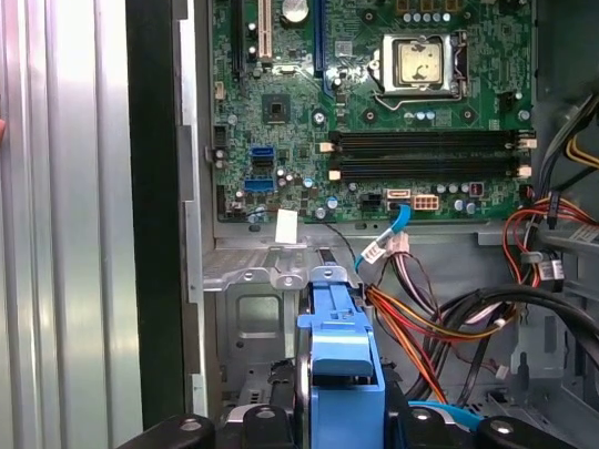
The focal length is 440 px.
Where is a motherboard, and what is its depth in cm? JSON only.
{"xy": [374, 68], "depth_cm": 33.1}
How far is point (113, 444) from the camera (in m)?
0.365
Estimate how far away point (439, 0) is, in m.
0.329
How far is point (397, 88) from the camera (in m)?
0.330
